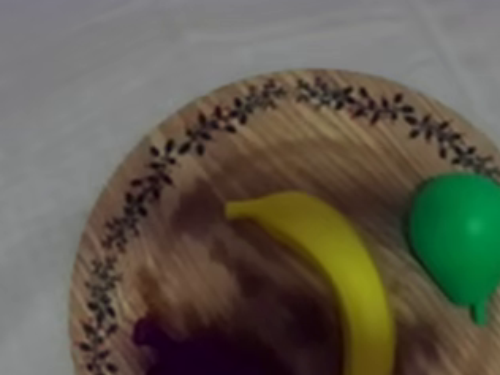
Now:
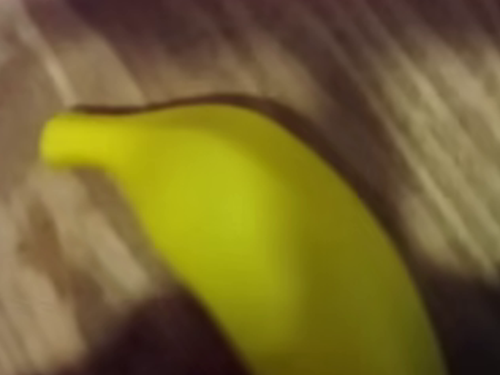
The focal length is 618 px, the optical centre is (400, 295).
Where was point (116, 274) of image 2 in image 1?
[252, 260]
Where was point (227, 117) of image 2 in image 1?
[289, 193]
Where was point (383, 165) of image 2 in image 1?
[338, 206]
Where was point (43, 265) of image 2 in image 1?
[221, 260]
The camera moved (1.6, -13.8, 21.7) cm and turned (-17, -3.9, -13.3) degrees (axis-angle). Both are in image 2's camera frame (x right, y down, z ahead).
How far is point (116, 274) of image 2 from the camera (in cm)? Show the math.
Same point in image 1: (252, 260)
Lens distortion: too large to triangulate
Estimated depth ~ 12.3 cm
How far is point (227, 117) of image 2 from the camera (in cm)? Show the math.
Same point in image 1: (289, 193)
Lens distortion: too large to triangulate
Estimated depth ~ 10.3 cm
